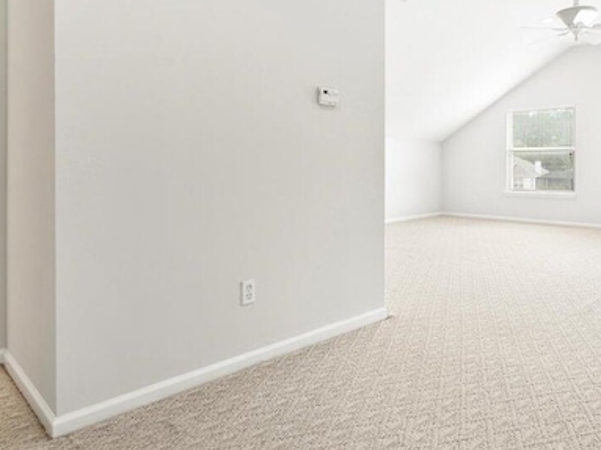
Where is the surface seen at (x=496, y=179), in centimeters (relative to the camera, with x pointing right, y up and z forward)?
(342, 79, 770)

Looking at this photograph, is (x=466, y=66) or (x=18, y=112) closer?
(x=18, y=112)

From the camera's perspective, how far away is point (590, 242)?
17.7 feet

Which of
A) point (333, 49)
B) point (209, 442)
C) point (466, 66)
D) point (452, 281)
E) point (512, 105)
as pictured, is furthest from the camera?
point (512, 105)

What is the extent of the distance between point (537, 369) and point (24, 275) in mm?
2329

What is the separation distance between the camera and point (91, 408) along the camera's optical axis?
1.93 m

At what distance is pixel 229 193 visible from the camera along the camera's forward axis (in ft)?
7.13

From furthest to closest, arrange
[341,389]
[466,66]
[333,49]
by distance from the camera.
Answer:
1. [466,66]
2. [333,49]
3. [341,389]

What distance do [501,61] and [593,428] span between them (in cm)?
578

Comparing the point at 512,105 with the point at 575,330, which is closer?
the point at 575,330

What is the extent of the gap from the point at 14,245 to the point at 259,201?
1121 millimetres

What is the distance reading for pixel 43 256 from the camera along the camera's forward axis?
1.94m

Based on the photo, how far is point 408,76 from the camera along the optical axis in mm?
5856

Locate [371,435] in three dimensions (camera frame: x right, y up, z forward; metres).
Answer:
(0.26, -0.74, 1.72)

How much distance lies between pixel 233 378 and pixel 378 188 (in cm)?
131

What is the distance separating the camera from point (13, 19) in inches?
91.1

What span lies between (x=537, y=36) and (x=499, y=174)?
2.54 metres

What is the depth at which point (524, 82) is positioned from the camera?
7135mm

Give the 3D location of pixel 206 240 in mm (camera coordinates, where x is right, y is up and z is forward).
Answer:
(-390, -60, 2126)

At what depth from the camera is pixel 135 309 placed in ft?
6.50

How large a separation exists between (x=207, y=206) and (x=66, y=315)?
0.64 meters

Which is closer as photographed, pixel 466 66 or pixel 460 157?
pixel 466 66

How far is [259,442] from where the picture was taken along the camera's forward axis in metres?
1.72
